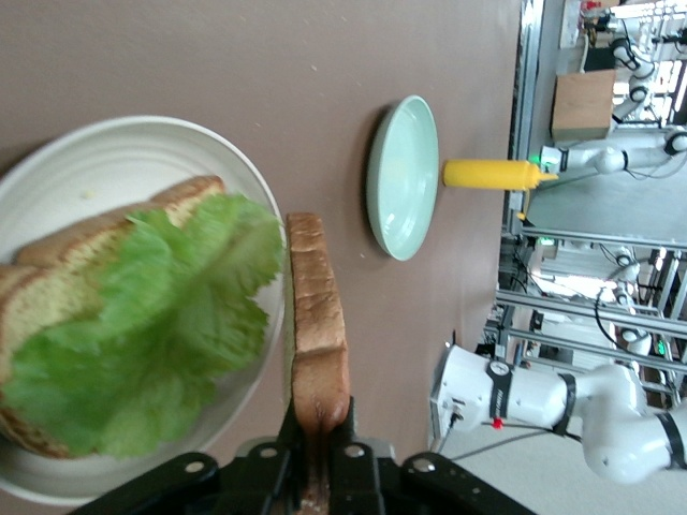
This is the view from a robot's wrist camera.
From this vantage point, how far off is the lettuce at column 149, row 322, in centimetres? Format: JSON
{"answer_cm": 20.7}
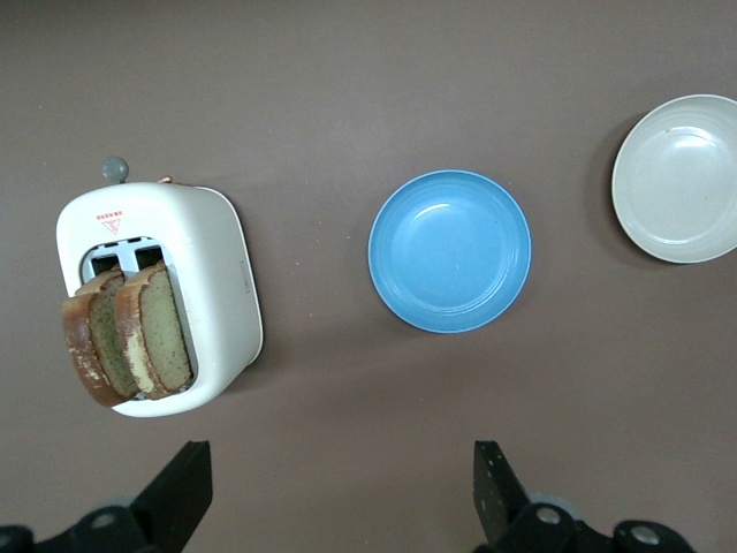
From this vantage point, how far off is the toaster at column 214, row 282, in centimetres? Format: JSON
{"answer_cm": 43.5}
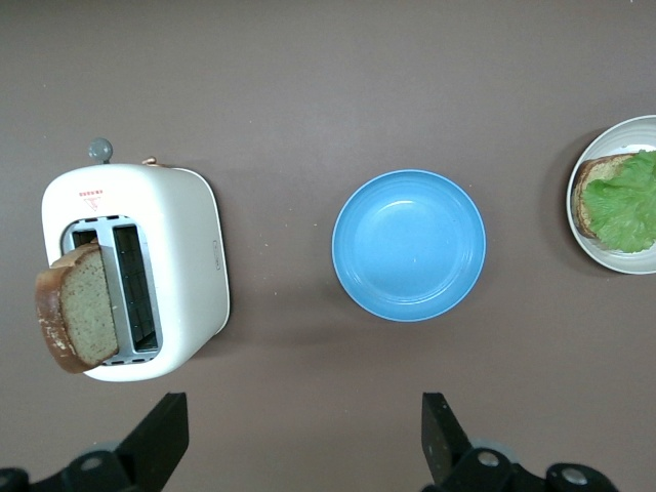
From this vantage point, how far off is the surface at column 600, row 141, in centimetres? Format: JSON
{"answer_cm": 50.2}
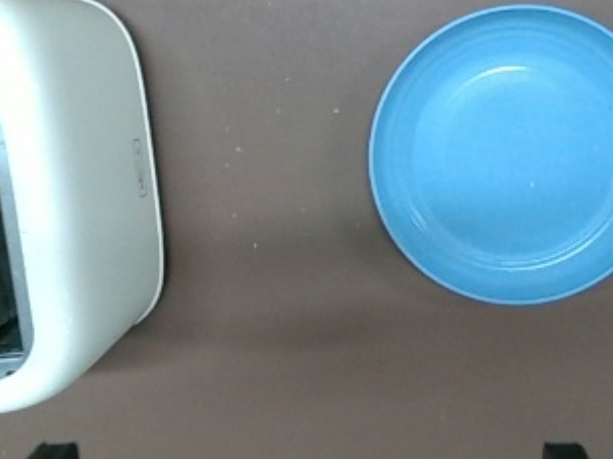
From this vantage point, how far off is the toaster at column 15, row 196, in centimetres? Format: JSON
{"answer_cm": 39.3}
